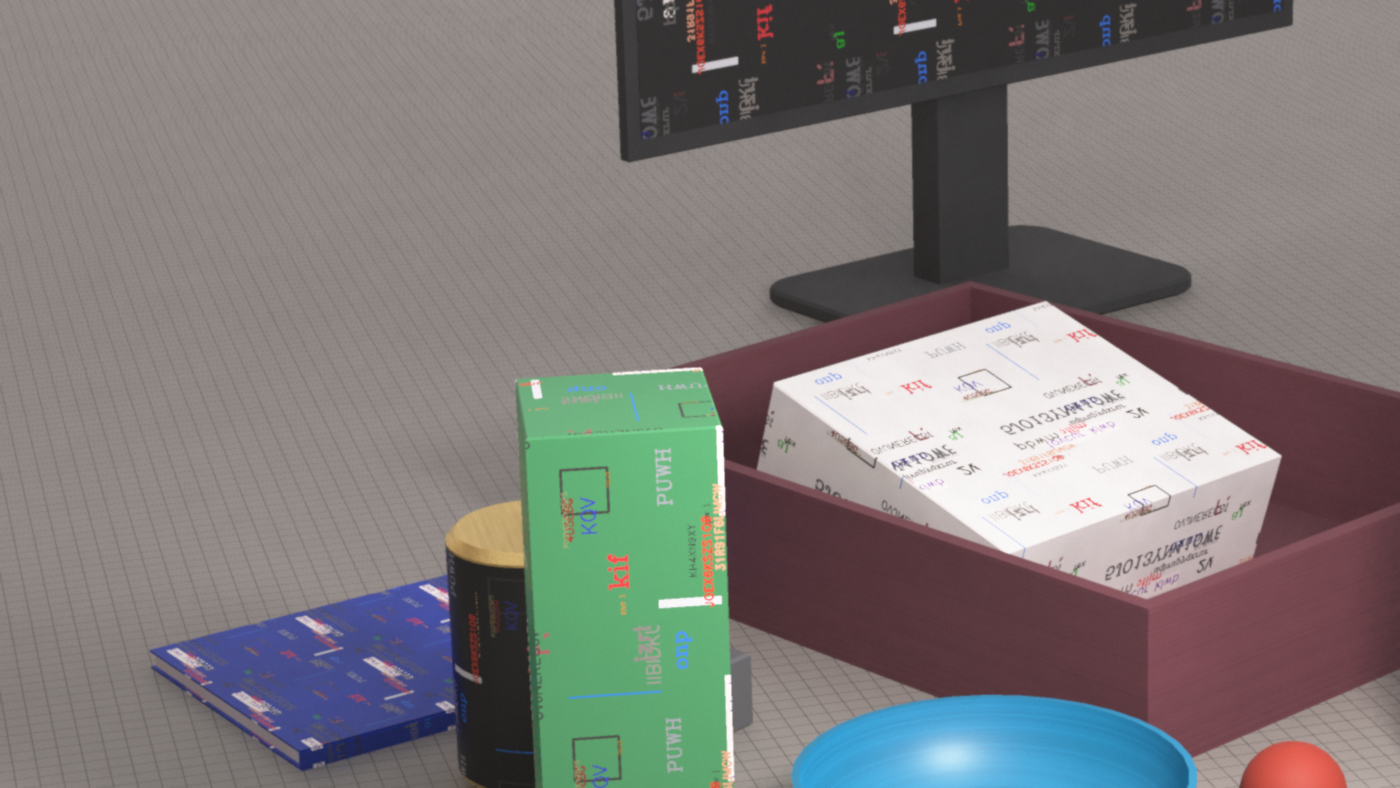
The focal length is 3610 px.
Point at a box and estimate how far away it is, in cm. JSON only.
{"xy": [1031, 451], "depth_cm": 166.7}
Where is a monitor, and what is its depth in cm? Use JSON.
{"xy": [956, 119], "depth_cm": 216.7}
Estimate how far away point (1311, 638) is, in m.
1.561
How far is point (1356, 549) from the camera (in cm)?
156.9
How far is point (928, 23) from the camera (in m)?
2.124
